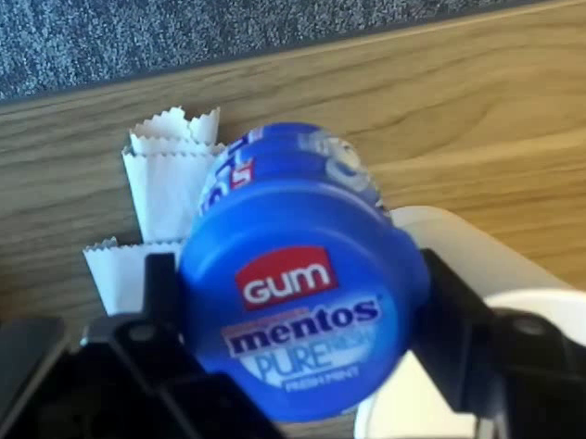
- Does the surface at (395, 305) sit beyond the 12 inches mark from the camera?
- No.
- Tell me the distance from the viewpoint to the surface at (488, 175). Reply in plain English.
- 11.2 inches.
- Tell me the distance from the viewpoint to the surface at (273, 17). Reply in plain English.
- Roughly 37.6 inches.
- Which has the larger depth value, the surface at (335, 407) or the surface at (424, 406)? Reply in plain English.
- My answer is the surface at (424, 406).
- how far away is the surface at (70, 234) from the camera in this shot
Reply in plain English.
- Estimated at 10.8 inches.
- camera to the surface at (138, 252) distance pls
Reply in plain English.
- About 10.6 inches from the camera.
